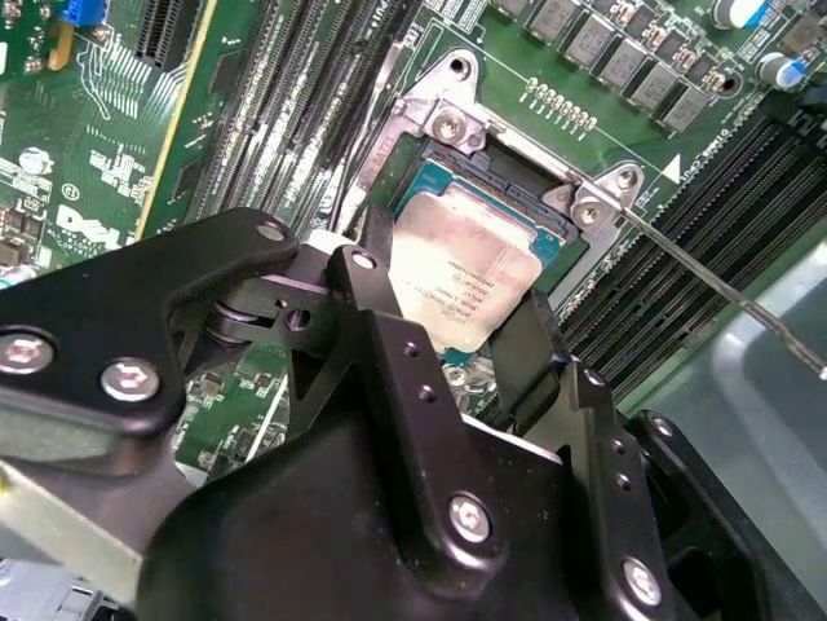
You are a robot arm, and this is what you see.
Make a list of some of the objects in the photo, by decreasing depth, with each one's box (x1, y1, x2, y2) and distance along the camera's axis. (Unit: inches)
metal CPU socket: [390, 163, 561, 353], 5.8 in
green motherboard: [0, 0, 827, 471], 5.7 in
black memory slot: [563, 115, 827, 398], 5.6 in
metal lever rod: [328, 41, 403, 230], 5.1 in
blue white capacitor: [757, 52, 806, 91], 4.8 in
black memory slot: [136, 0, 202, 72], 4.7 in

